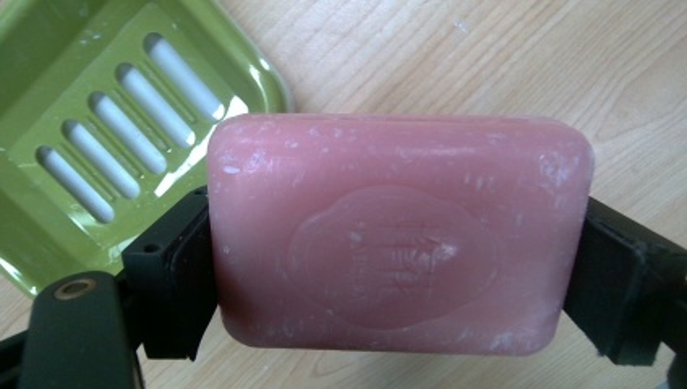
Is the pink soap bar located at x=397, y=222's width bigger than 1.4 inches? Write 1 for yes and 0 for no.
=> 1
The pink soap bar located at x=397, y=222 — how long is it? No need to be exact. Use a full sentence.
=> In the real world, the longest dimension of the pink soap bar located at x=397, y=222 is about 3 inches.
Which of these is closer to the viewer: the green soap dish located at x=130, y=72 or the pink soap bar located at x=397, y=222? Use a full sentence.
=> Of the green soap dish located at x=130, y=72 and the pink soap bar located at x=397, y=222, the shallower in depth is the pink soap bar.
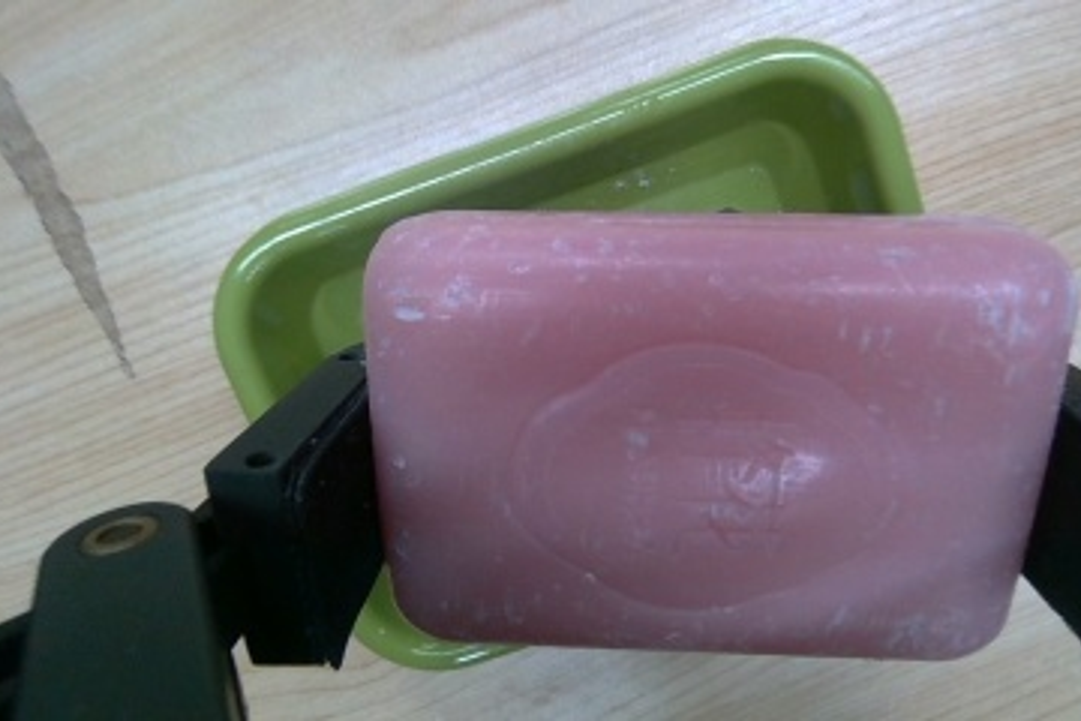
Which of these is closer to the viewer: the pink soap bar located at x=716, y=410 or the green soap dish located at x=758, y=133? Use a full sentence.
=> Of the pink soap bar located at x=716, y=410 and the green soap dish located at x=758, y=133, the shallower in depth is the pink soap bar.
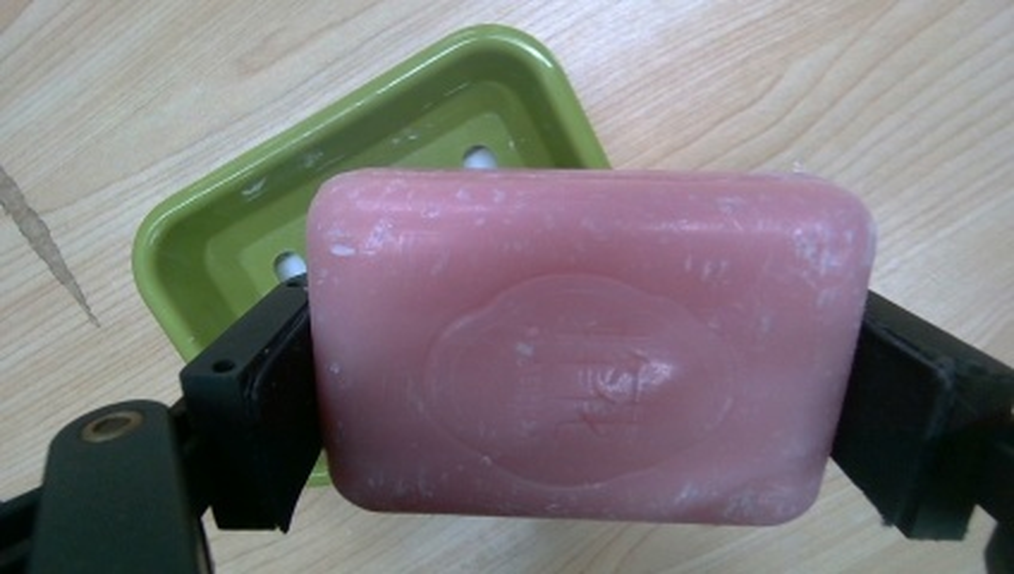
Which of these is closer to the viewer: the pink soap bar located at x=587, y=326 or the green soap dish located at x=477, y=94? Use a full sentence.
=> Of the pink soap bar located at x=587, y=326 and the green soap dish located at x=477, y=94, the shallower in depth is the pink soap bar.
